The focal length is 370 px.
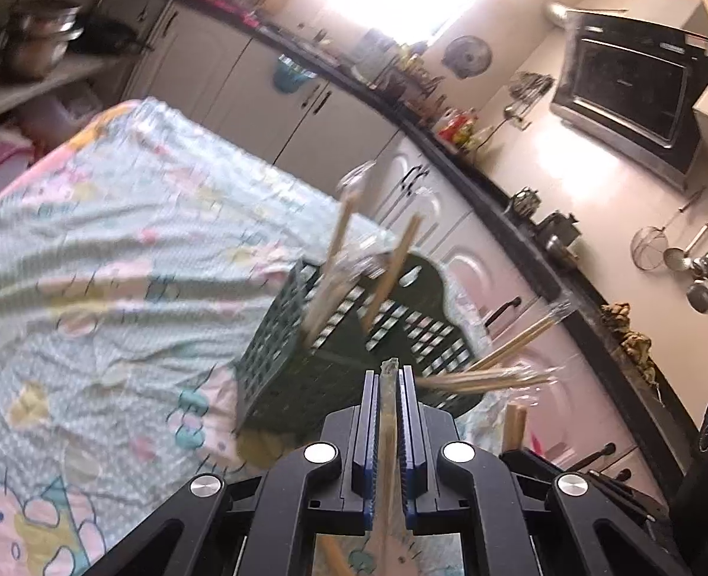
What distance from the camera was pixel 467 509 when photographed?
63 millimetres

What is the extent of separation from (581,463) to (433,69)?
7.066 ft

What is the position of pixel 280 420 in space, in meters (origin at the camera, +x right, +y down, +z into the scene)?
(-0.056, 0.098, 0.257)

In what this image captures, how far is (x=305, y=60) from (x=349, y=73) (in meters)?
0.390

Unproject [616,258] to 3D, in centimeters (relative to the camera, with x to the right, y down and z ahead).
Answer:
(93.5, -11.4, 106.3)

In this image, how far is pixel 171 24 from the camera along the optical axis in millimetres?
1106

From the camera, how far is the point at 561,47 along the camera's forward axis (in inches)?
64.22

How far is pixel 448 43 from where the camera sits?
1.805 m

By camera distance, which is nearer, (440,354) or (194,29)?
(440,354)

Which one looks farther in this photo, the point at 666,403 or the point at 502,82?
the point at 502,82

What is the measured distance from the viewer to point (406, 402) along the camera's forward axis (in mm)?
100

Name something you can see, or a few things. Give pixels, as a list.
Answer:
- pastel cartoon-print cloth [57, 287]

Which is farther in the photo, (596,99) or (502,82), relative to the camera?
(502,82)

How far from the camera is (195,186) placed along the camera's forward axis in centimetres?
44.9

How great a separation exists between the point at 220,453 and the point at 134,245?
0.700ft

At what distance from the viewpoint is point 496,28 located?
1.741 meters

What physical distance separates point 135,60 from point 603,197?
2014 mm

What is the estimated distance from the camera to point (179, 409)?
234 mm
